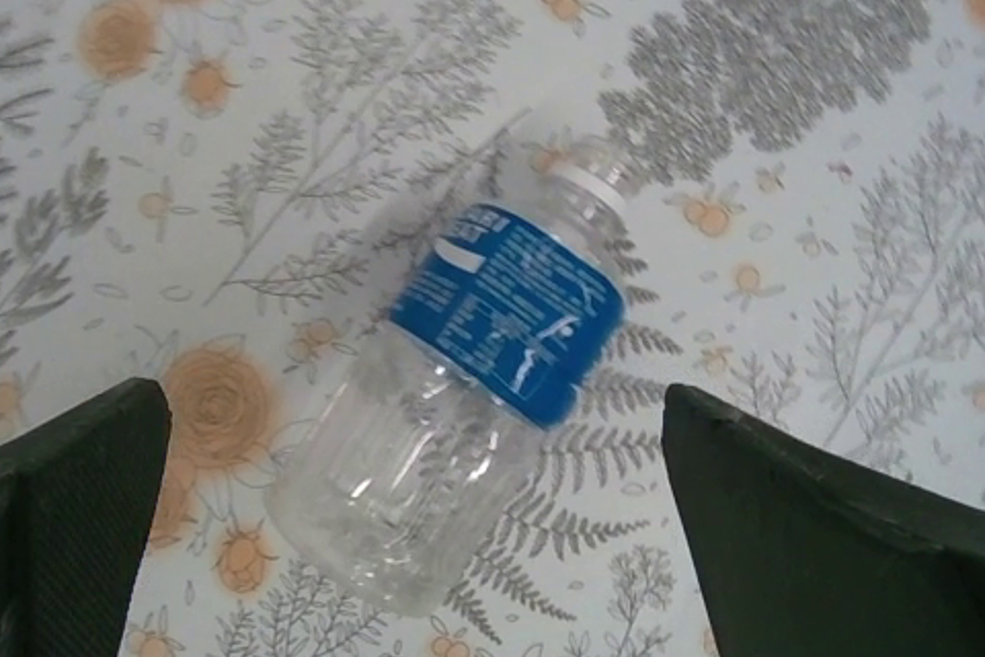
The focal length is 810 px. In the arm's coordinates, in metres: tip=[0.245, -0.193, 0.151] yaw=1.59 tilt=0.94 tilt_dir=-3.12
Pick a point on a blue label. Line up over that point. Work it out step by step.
Blue label: at (505, 306)
Going straight down, the gripper lands at: (418, 380)
Error right in the picture: about 0.025 m
Error up in the picture: about 0.022 m
Picture right, in the arm's axes = (cos(yaw), sin(yaw)) = (cos(1.59), sin(1.59)) = (-0.019, 1.000)
Picture up, in the arm's axes = (-sin(yaw), cos(yaw)) = (-1.000, -0.019)
Move = error right * picture right + error up * picture up = 0.025 * (-0.019, 1.000) + 0.022 * (-1.000, -0.019) = (-0.022, 0.025) m
New position = tip + move = (0.245, -0.193) + (-0.022, 0.025) = (0.223, -0.168) m
Length of the move = sqrt((-0.022)^2 + 0.025^2) = 0.033 m
Lined up to begin with (within 0.02 m)? 0.033 >= 0.02, so no
